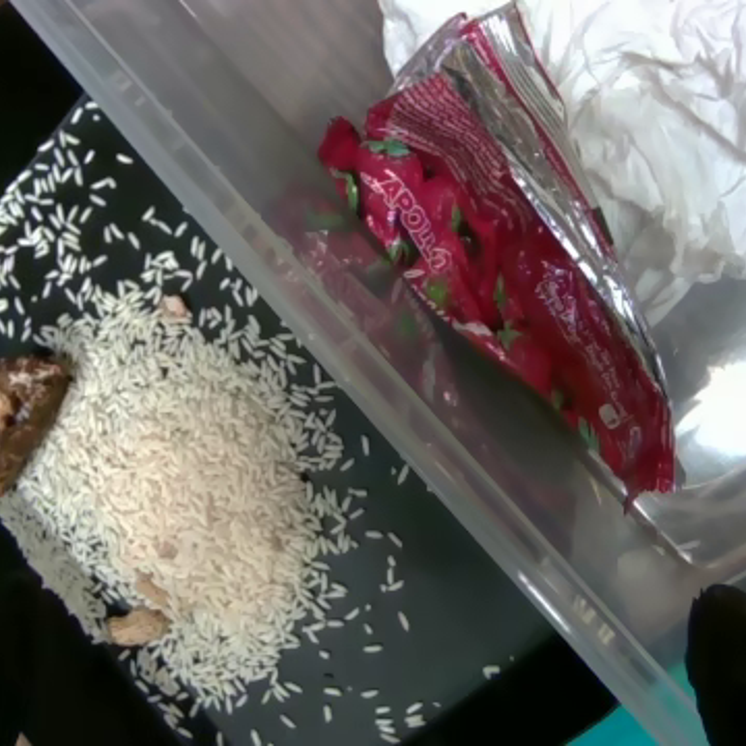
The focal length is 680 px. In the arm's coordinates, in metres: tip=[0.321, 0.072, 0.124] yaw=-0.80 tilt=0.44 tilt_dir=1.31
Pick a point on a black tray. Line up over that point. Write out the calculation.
Black tray: pixel (7, 94)
Going straight down, the gripper lands at: (461, 450)
Offset right in the image: about -0.152 m
Offset up in the image: about 0.117 m
Image right, in the arm's axes = (cos(yaw), sin(yaw)) = (cos(-0.80), sin(-0.80)) = (0.697, -0.717)
Image up, in the arm's axes = (-sin(yaw), cos(yaw)) = (0.717, 0.697)
Move = offset right * image right + offset up * image up = -0.152 * (0.697, -0.717) + 0.117 * (0.717, 0.697) = (-0.022, 0.191) m
Goal = tip + move = (0.321, 0.072) + (-0.022, 0.191) = (0.299, 0.263) m
Length of the move = sqrt((-0.022)^2 + 0.191^2) = 0.192 m
Lined up to begin with (within 0.02 m)? 0.192 >= 0.02, so no
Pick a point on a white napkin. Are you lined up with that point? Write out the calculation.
White napkin: pixel (726, 96)
Going straight down, the gripper lands at: (461, 450)
Offset right in the image: about 0.065 m
Offset up in the image: about 0.096 m
Image right, in the arm's axes = (cos(yaw), sin(yaw)) = (cos(-0.80), sin(-0.80)) = (0.697, -0.717)
Image up, in the arm's axes = (-sin(yaw), cos(yaw)) = (0.717, 0.697)
Move = offset right * image right + offset up * image up = 0.065 * (0.697, -0.717) + 0.096 * (0.717, 0.697) = (0.114, 0.020) m
Goal = tip + move = (0.321, 0.072) + (0.114, 0.020) = (0.435, 0.092) m
Length of the move = sqrt(0.114^2 + 0.020^2) = 0.116 m
Lined up (within 0.02 m)? 0.116 >= 0.02, so no
